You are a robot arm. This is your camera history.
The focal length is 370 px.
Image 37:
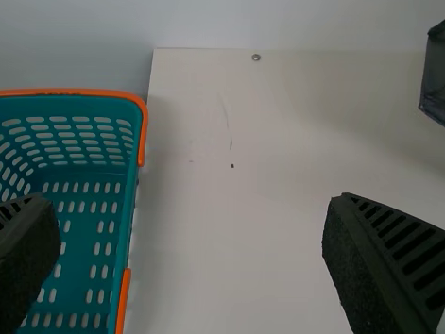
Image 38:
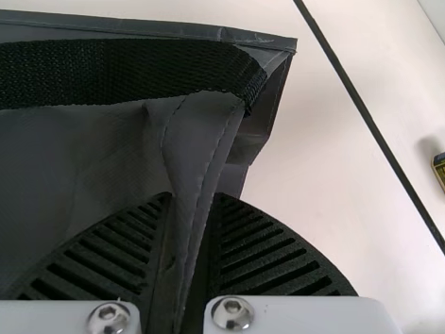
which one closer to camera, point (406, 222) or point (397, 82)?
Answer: point (406, 222)
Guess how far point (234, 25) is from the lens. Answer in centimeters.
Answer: 49.8 centimetres
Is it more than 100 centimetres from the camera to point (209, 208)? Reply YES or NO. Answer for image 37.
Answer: NO
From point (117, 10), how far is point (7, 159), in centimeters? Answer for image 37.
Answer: 28.6 centimetres
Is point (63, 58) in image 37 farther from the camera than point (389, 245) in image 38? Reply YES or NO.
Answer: YES
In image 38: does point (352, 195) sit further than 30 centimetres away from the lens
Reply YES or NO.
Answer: YES
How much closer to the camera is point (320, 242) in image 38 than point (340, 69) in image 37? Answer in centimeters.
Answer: 15.7 centimetres
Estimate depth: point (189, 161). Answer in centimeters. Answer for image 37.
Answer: 50.9 centimetres
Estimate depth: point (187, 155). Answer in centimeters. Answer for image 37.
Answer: 51.4 centimetres
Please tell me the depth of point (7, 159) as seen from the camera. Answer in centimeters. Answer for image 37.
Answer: 56.5 centimetres
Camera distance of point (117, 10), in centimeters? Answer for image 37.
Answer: 55.3 centimetres
